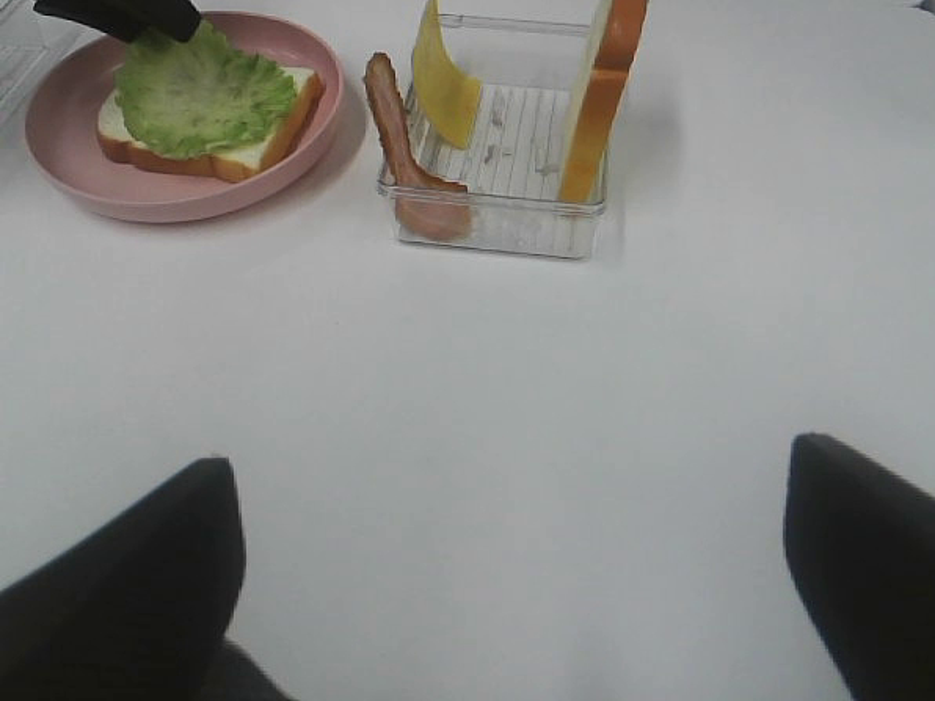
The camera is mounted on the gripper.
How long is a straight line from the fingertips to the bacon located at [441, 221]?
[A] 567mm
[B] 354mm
B

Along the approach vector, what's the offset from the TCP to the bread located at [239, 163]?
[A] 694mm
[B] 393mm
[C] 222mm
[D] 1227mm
B

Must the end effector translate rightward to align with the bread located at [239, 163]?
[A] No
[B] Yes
A

